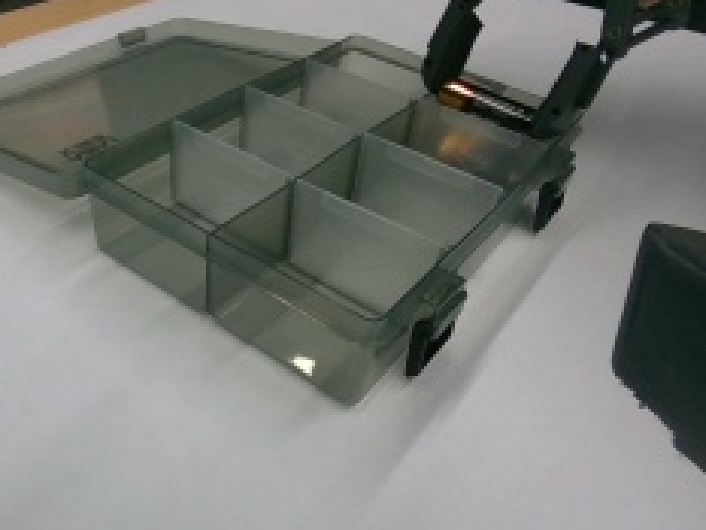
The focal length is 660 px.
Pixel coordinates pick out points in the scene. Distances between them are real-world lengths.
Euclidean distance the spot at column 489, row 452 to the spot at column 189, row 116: 17.9 cm
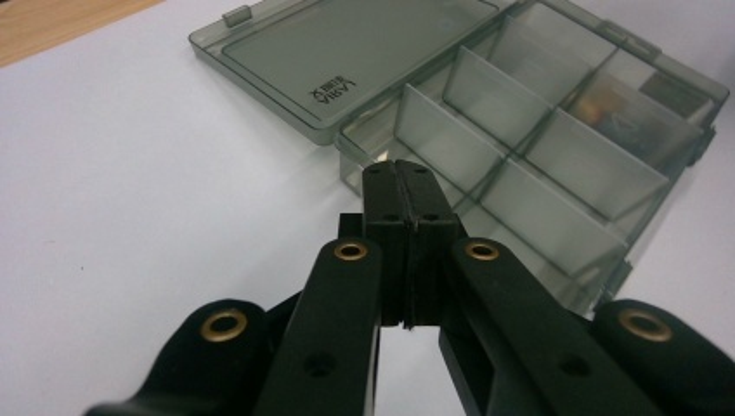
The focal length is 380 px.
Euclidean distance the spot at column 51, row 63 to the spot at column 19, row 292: 15.2 cm
